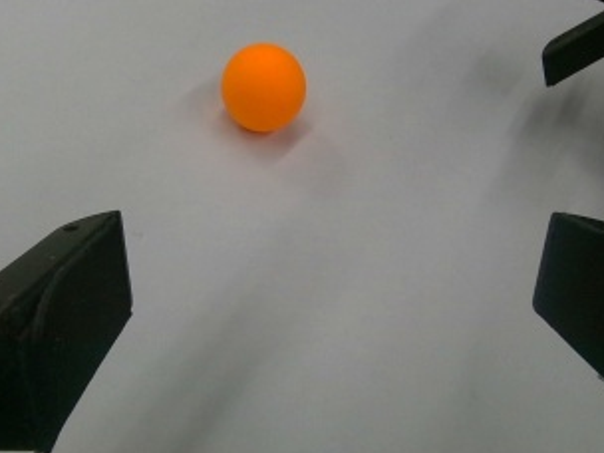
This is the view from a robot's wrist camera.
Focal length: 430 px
The estimated width of the orange ball is 0.038 meters.
Measured from the camera, the orange ball is 0.190 meters away.
